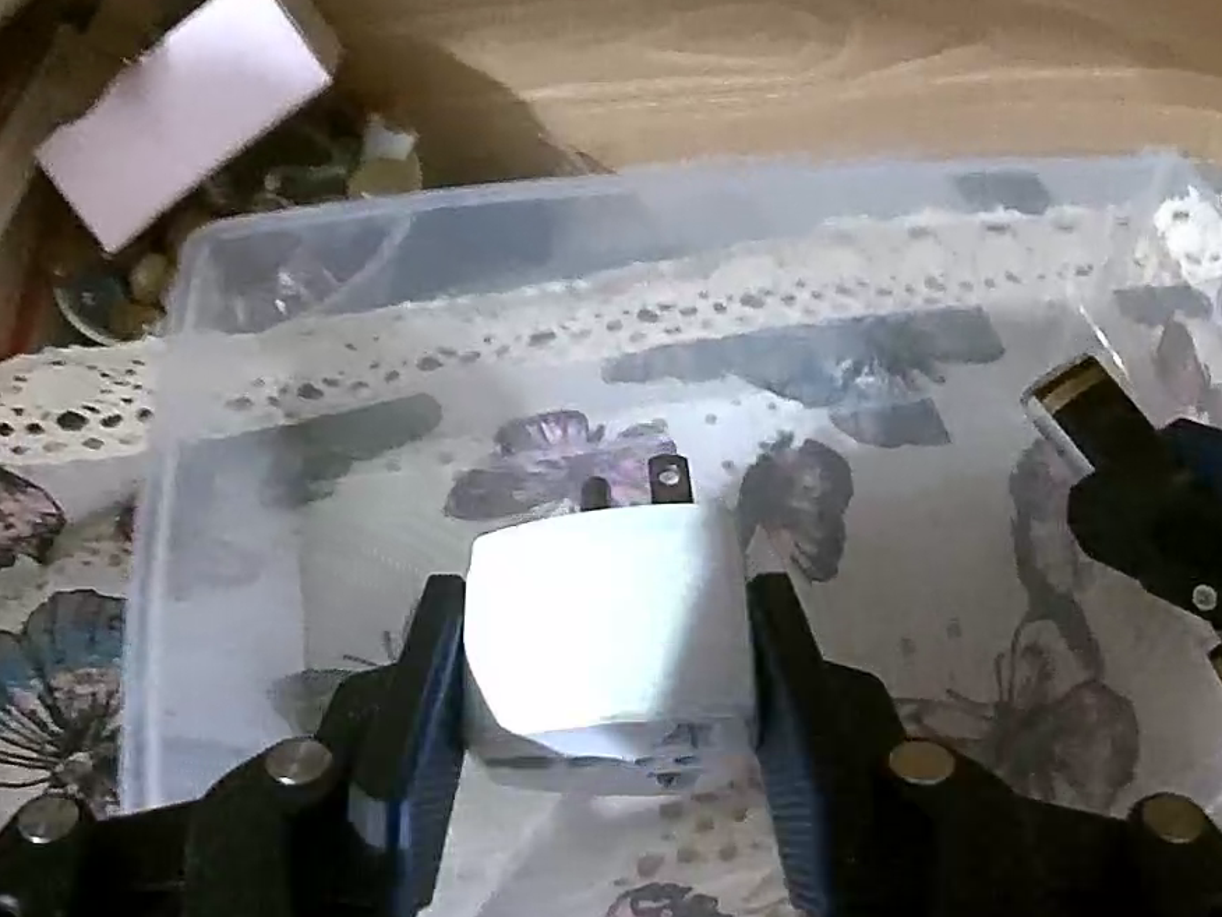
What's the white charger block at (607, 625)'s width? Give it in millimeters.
34 millimeters wide.
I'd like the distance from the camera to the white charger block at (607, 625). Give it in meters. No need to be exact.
The white charger block at (607, 625) sits about 0.10 meters away.
